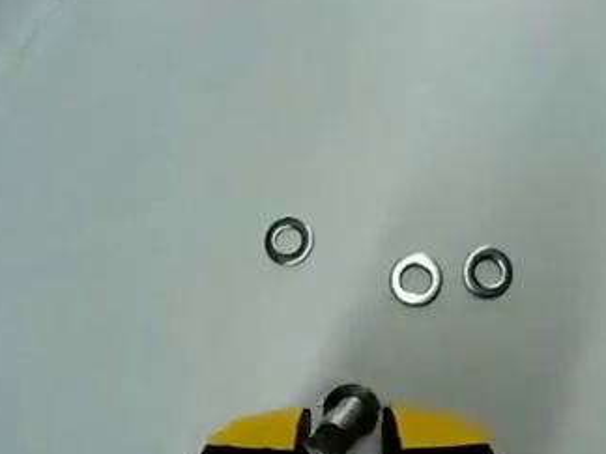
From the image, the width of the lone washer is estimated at 20 mm.
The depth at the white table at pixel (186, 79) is 193 mm.
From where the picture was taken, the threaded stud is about 121 mm away.
